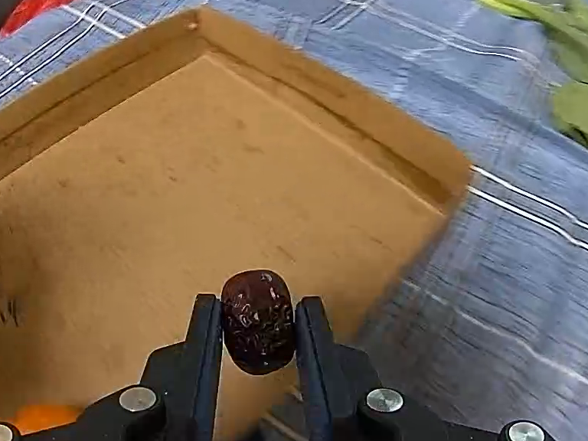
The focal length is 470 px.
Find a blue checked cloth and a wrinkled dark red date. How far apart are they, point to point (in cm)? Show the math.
Blue checked cloth: pixel (555, 305), depth: about 18.4 cm
Wrinkled dark red date: pixel (257, 305), depth: about 11.7 cm
Difference in the image plane: about 14.5 cm
Depth difference = 18.4 - 11.7 = 6.7 cm
Straight-line distance = sqrt(difference in the image plane^2 + depth difference^2) = sqrt(14.5^2 + 6.7^2) = 16.0 cm
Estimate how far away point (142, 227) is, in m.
0.223
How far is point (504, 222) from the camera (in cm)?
21.6
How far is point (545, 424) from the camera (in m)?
0.151
